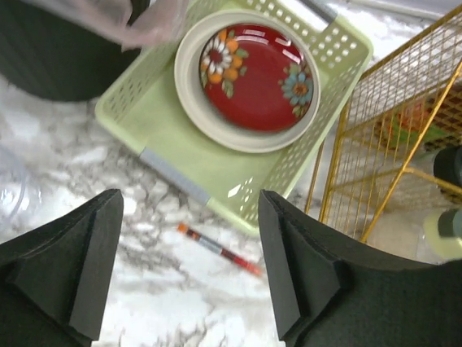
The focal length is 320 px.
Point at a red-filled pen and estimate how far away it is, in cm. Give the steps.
Location: (206, 242)
Endpoints: (178, 226), (260, 273)
Span in the image = sqrt((260 - 178)**2 + (273 - 226)**2) = 95 px
True span ~ 11.5 cm
Depth = focal length * true span / span in the image = 320 * 11.5 / 95 = 38.7 cm
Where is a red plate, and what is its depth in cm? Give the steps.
Location: (256, 79)
Endpoints: (214, 36), (298, 120)
Span in the image = sqrt((298 - 214)**2 + (120 - 36)**2) = 119 px
True span ~ 15.7 cm
Depth = focal length * true span / span in the image = 320 * 15.7 / 119 = 42.2 cm
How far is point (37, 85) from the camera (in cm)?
33.1
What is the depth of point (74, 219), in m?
0.10
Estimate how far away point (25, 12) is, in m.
0.20
